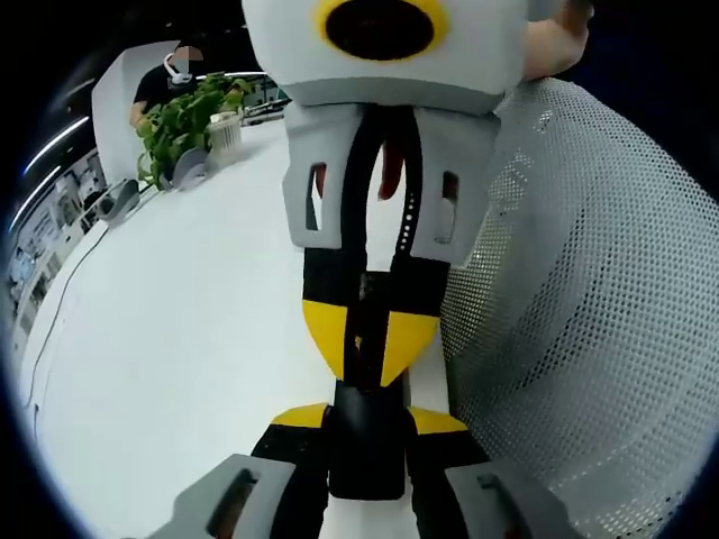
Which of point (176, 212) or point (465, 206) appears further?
point (176, 212)

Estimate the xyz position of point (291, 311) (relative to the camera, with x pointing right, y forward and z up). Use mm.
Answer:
(-61, 170, -16)

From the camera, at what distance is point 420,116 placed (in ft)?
0.219

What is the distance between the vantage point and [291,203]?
0.290 ft

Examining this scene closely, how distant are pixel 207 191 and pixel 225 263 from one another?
0.899 feet

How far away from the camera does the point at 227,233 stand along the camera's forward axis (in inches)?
9.54

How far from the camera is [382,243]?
22.6 centimetres

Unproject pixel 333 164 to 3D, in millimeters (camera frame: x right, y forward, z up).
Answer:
(-15, 79, 47)

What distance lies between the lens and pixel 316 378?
0.449ft

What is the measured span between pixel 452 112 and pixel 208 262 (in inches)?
9.89

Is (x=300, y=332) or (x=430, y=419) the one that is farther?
(x=300, y=332)

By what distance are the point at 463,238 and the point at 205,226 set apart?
322mm

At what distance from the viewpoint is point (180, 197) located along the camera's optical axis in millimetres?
348

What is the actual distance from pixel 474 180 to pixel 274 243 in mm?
205

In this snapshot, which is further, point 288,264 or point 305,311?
point 288,264

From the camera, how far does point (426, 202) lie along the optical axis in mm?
81

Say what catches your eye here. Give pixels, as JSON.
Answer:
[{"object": "plant", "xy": [180, 118]}]

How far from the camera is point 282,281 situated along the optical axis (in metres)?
0.191
